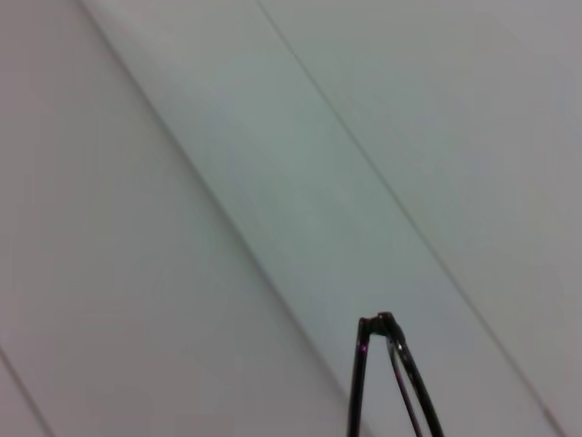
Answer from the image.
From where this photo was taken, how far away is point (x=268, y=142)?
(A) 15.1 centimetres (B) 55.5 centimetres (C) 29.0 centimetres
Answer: (B) 55.5 centimetres
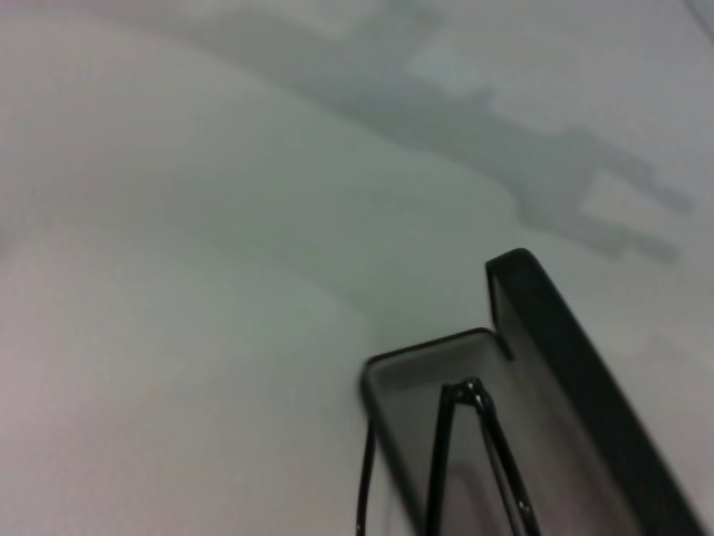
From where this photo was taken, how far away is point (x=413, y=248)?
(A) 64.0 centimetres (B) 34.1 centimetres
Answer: (B) 34.1 centimetres
